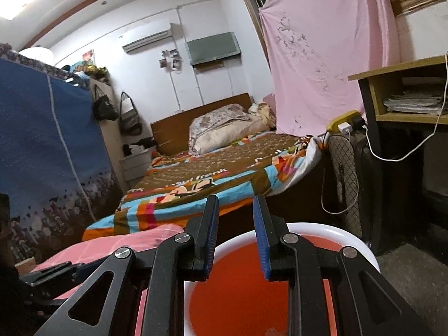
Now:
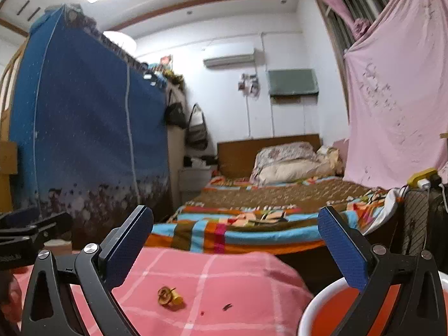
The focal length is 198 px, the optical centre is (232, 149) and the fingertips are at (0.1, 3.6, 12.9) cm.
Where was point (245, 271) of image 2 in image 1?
[139, 243]
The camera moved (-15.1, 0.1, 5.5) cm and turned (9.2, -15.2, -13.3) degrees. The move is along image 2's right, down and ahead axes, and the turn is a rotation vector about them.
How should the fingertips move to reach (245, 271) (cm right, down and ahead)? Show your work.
Match in image 1: (139, 243)
Lens distortion: too large to triangulate
Depth by eye ≈ 26.2 cm
Right of the camera ≈ 2.0 cm
Down from the camera ≈ 18.8 cm
From the fingertips = (right, down, depth) - fingertips = (2.0, 18.8, 26.2) - (0.1, 3.6, 12.9) = (1.9, 15.2, 13.3) cm
Between the fingers? no
